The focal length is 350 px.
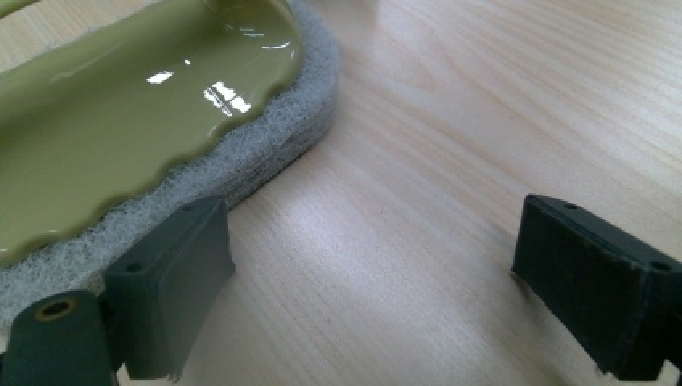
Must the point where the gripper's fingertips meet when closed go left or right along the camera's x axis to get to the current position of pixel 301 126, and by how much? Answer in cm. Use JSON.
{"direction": "left", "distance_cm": 2.1}

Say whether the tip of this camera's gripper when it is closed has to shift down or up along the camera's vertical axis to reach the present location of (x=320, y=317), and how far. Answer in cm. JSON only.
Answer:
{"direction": "down", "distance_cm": 2.8}

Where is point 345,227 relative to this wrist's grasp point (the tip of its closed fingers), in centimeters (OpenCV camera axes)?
(-0.7, 0.4, -0.4)

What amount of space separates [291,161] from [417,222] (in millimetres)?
46

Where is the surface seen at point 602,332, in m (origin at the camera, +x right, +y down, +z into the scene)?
(0.049, 0.026, 0.065)

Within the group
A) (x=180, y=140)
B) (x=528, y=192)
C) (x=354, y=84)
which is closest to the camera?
(x=180, y=140)

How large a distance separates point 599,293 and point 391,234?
53mm

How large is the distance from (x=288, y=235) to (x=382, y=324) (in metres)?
0.037

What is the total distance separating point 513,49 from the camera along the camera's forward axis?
0.474 feet

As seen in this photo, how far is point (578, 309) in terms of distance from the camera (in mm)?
70

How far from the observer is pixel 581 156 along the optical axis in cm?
11.9

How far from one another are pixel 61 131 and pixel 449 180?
11.0 centimetres

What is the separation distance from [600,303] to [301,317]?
68mm

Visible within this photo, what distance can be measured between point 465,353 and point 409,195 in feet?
0.156

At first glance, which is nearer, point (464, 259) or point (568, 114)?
point (464, 259)

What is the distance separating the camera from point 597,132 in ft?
0.405

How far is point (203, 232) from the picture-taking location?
0.237ft

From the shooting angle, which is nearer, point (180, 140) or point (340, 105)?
point (180, 140)

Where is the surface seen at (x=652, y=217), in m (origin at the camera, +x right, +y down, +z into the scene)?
(0.097, 0.008, 0.108)

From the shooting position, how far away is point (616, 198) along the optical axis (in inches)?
4.37

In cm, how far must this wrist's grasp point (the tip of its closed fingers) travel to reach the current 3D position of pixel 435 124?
4.2

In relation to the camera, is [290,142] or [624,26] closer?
[290,142]

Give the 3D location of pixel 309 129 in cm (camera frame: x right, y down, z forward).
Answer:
(-1.0, -2.0, 11.0)

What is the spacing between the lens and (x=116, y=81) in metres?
0.091

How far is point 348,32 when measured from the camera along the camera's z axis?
0.150 meters

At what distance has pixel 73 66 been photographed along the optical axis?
0.291 feet

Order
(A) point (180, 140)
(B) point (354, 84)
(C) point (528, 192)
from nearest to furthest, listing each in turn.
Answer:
(A) point (180, 140)
(C) point (528, 192)
(B) point (354, 84)
